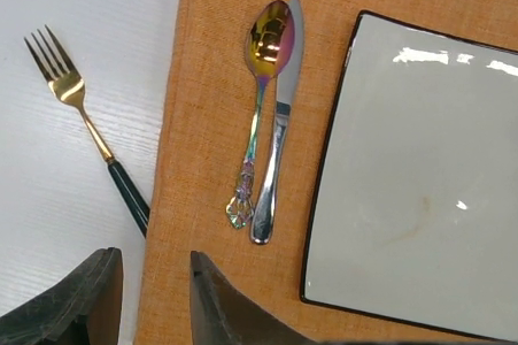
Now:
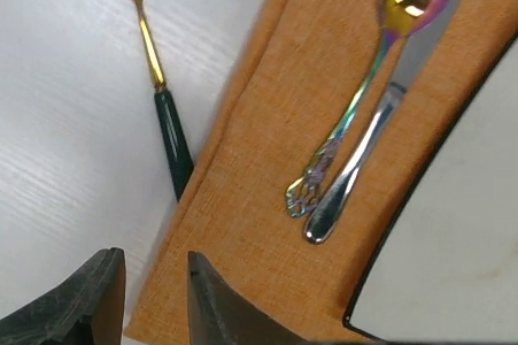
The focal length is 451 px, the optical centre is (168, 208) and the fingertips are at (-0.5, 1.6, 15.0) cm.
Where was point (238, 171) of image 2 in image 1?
[180, 203]
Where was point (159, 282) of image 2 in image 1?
[145, 304]
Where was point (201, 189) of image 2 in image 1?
[157, 223]
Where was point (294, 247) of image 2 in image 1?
[247, 252]
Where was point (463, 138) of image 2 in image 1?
[343, 134]
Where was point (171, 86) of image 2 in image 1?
[118, 158]
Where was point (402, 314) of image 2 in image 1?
[352, 282]
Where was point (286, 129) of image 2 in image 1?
[207, 164]
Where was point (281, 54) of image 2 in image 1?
[185, 113]
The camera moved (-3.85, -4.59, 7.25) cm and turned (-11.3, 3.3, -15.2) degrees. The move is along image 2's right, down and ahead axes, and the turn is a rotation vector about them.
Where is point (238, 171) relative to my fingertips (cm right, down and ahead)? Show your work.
In image 1: (180, 203)
Lens distortion: small
Corrected for the turn = (180, 203) rotated by (11.3, -3.3, 15.2) degrees = (167, 114)
Parallax in x = 167 - 238 = -71 px
Pixels from centre = 167 - 168 = -1 px
Depth = (focal length * move right - pixels from centre * move ahead) / parallax = (451 * (-3.85) - (-1) * 7.25) / (-71) = (-1736.35 - (-7.25)) / (-71) = -1729.1 / (-71) = 24.4 cm
Right of the camera = (x - centre x) * depth / focal length = (238 - 168) * 24.4 / 451 = 3.8 cm
Down from the camera = (y - centre y) * depth / focal length = (171 - 208) * 24.4 / 451 = -2.0 cm
From the fingertips = (right, down, depth) - fingertips = (3.8, -2.0, 24.4) - (-0.5, 1.6, 15.0) = (4.3, -3.6, 9.4) cm
If I closed now, would that point be between the fingertips? no
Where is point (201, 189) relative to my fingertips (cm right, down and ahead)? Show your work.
In image 1: (157, 223)
Lens distortion: small
Corrected for the turn = (157, 223) rotated by (11.3, -3.3, 15.2) degrees = (139, 127)
Parallax in x = 139 - 201 = -62 px
Pixels from centre = 139 - 168 = -29 px
Depth = (focal length * move right - pixels from centre * move ahead) / parallax = (451 * (-3.85) - (-29) * 7.25) / (-62) = (-1736.35 - (-210.25)) / (-62) = -1526.1 / (-62) = 24.6 cm
Right of the camera = (x - centre x) * depth / focal length = (201 - 168) * 24.6 / 451 = 1.8 cm
Down from the camera = (y - centre y) * depth / focal length = (189 - 208) * 24.6 / 451 = -1.0 cm
From the fingertips = (right, down, depth) - fingertips = (1.8, -1.0, 24.6) - (-0.5, 1.6, 15.0) = (2.3, -2.6, 9.6) cm
If I closed now, would that point be between the fingertips? no
